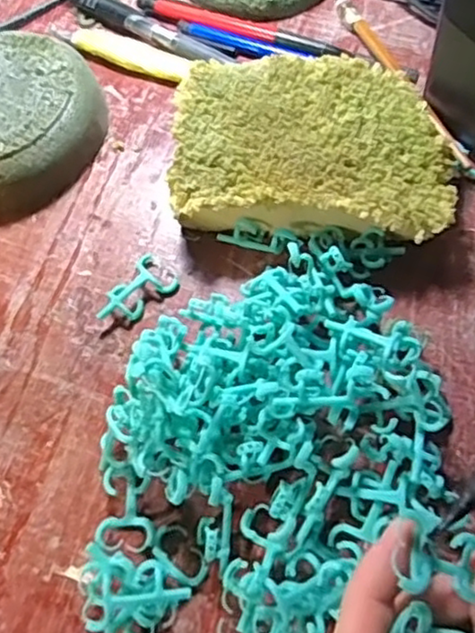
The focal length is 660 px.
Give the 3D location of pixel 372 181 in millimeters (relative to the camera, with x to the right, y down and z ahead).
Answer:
(63, -64, 297)

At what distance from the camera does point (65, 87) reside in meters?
0.34

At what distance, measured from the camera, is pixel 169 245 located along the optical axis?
1.106ft

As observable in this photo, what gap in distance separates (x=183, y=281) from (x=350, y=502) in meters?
0.12

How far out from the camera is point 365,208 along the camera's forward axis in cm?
29.1

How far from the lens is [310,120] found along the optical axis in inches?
12.05

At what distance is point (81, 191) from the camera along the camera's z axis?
353 millimetres

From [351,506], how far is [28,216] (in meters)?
0.21

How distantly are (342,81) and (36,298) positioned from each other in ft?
0.61

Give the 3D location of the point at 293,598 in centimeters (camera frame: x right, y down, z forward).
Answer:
(2.1, 9.7, 26.0)

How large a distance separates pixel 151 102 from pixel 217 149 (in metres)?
0.09

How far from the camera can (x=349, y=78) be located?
31.5 centimetres

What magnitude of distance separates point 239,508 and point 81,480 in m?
0.07

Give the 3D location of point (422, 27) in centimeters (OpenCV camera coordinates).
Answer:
(11.2, -17.5, 36.9)

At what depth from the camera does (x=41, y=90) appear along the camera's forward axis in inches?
13.28

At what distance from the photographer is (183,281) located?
0.33m

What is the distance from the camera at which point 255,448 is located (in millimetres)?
277
